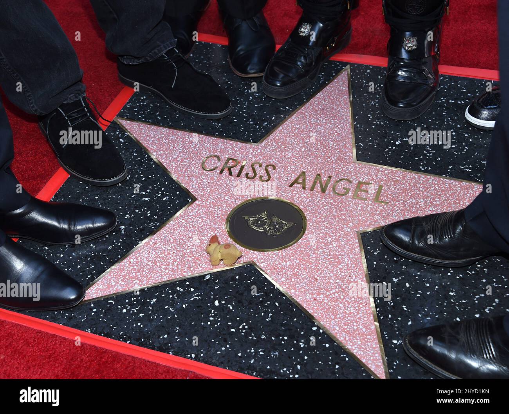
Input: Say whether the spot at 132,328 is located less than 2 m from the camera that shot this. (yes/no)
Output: Yes
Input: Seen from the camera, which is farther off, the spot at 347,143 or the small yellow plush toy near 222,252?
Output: spot at 347,143
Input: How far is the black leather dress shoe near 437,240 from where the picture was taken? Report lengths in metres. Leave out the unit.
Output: 1.57
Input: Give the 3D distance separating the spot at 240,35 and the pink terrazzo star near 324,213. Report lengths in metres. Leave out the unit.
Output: 0.65
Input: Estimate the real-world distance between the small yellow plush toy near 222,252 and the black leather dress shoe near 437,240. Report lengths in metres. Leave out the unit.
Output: 0.46
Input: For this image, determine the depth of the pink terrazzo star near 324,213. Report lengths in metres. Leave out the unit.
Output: 1.71
